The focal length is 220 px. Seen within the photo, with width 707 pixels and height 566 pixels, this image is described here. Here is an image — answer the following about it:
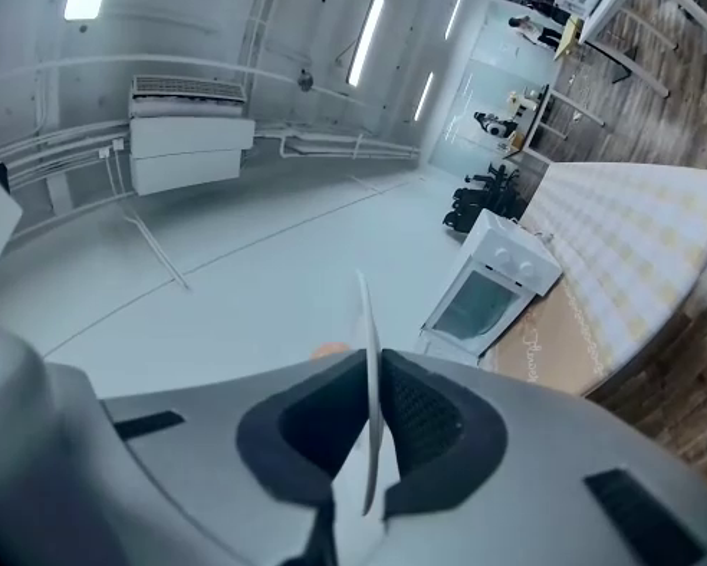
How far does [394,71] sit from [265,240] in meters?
5.060

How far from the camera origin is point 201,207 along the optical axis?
1.533 metres

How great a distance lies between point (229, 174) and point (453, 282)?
187.5 cm

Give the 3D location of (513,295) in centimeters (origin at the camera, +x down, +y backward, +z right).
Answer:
(5.1, -55.1, 47.2)

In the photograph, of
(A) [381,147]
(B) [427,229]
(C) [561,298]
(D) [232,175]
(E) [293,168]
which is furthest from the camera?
(A) [381,147]

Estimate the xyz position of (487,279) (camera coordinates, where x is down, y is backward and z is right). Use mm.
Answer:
(0, -567, 391)

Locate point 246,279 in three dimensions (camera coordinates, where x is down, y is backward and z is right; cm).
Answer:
(-0.8, -113.7, -58.0)

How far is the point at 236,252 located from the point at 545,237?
1553 millimetres

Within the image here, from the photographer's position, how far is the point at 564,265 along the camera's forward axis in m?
0.437

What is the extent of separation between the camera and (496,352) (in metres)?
0.623

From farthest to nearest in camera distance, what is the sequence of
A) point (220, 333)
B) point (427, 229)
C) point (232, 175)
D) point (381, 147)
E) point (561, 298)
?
point (381, 147)
point (427, 229)
point (232, 175)
point (220, 333)
point (561, 298)

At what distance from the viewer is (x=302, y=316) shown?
1.056 metres

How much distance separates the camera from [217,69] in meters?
1.233

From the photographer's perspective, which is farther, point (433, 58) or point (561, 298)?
point (433, 58)

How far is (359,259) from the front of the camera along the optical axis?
5.021 ft

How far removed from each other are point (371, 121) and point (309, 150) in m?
3.150

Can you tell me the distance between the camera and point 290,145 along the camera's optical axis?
6.236ft

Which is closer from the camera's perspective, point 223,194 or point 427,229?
point 223,194

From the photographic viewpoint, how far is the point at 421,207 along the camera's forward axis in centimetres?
283.3

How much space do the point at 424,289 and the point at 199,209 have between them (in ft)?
6.042

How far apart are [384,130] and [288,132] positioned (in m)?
3.892

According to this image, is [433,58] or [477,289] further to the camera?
[433,58]

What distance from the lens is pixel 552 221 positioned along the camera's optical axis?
1.882 ft
